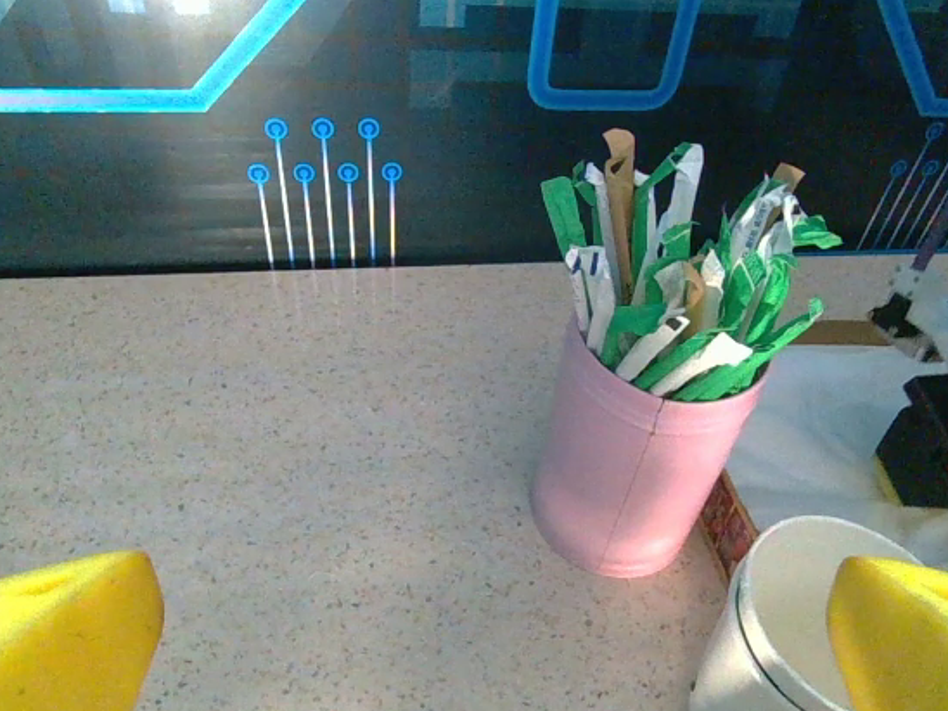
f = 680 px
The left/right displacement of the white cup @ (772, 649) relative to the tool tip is 0.104 m to the right.
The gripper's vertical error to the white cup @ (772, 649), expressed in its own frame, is 0.140 m down.
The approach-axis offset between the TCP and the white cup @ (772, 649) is 0.104 m.
